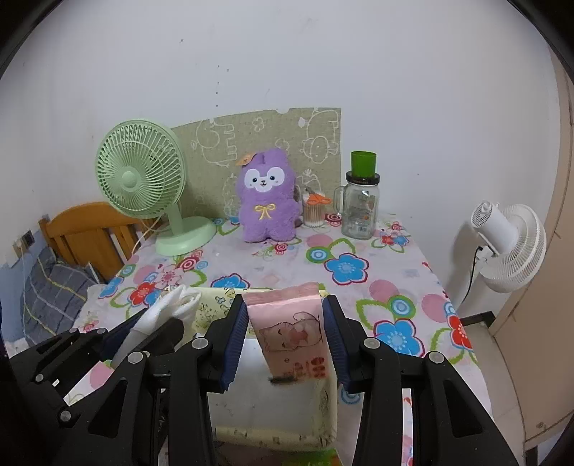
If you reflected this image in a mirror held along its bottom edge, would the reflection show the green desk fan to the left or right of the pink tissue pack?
Left
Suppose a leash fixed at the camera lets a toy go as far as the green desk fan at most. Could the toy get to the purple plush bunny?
No
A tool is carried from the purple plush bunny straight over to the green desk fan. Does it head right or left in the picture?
Left
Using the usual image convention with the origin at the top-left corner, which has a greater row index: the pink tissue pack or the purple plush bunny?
The pink tissue pack
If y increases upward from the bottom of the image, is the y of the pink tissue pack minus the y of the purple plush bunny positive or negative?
Negative
